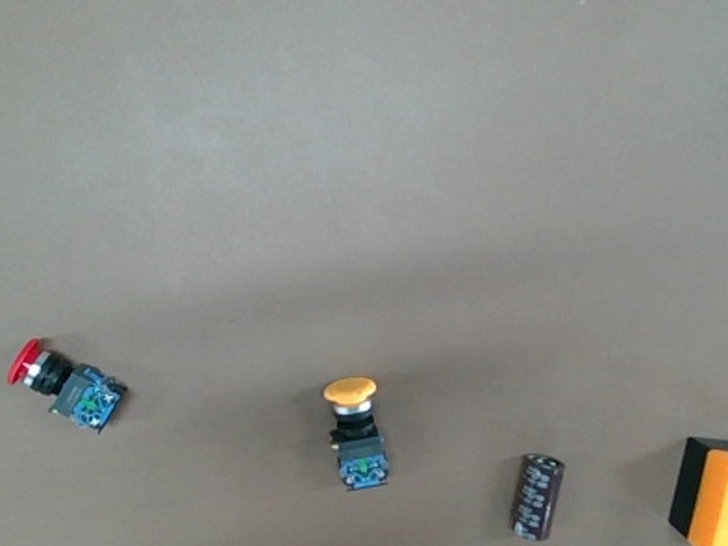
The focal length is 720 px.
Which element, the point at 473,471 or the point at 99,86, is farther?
the point at 473,471

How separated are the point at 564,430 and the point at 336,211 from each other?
248mm

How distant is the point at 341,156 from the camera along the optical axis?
1.735 ft

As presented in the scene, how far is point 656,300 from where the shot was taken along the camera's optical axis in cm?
55.9

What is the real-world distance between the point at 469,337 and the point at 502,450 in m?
0.096

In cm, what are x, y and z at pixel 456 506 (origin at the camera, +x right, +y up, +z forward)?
(7.4, -18.8, 56.3)

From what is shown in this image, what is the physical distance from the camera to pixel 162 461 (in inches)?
21.31

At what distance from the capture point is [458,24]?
0.527 meters

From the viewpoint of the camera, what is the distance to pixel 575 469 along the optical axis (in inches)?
22.37

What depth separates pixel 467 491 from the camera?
22.15 inches

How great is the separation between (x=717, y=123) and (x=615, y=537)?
1.091ft

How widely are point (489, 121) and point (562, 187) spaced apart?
7.3cm

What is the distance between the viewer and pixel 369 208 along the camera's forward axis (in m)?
0.534

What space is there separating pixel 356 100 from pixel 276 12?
8.2cm

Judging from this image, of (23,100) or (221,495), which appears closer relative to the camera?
(23,100)

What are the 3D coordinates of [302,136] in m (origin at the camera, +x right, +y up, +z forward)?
(-0.044, 0.097, 0.525)

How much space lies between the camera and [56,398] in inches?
20.85

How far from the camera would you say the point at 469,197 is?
1.769 feet

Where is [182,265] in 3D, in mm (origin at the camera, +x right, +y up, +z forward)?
(-134, 5, 528)

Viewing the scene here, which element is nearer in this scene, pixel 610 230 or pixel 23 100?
pixel 23 100

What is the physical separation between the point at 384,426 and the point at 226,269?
0.171 meters
